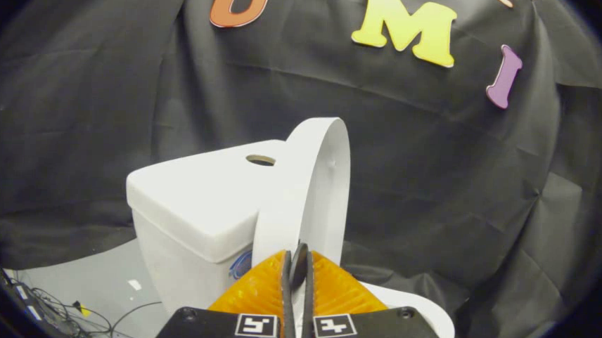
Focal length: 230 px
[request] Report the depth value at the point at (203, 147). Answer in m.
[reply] Maybe 1.061 m.
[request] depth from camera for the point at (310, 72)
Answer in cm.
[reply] 83.9 cm or so.
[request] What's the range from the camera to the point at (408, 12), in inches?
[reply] About 23.7 in from the camera.
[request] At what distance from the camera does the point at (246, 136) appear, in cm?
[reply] 99.9 cm from the camera.
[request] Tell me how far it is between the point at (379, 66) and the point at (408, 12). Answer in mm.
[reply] That's roughly 326 mm.
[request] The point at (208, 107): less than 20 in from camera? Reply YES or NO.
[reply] NO
